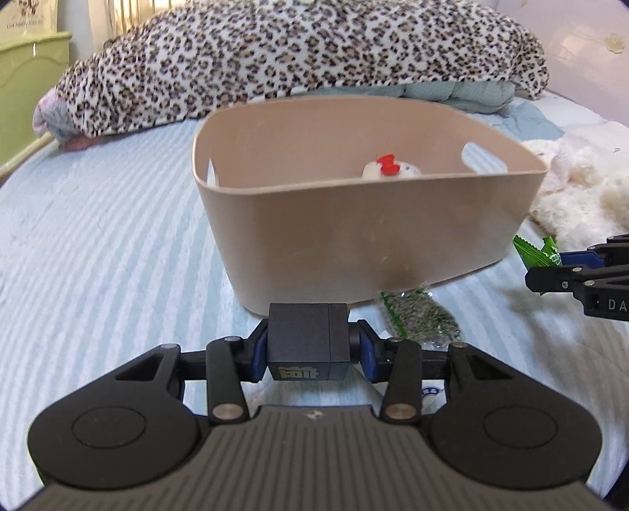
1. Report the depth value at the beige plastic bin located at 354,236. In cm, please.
Its depth is about 16.5 cm.
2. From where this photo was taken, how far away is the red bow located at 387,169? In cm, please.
I'd say 30.6 cm.
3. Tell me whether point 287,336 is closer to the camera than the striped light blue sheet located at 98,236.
Yes
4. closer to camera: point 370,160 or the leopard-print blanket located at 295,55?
The closer one is point 370,160.
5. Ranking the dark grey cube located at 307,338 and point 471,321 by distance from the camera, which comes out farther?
I'd go with point 471,321.
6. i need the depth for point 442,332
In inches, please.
6.8 in from the camera.
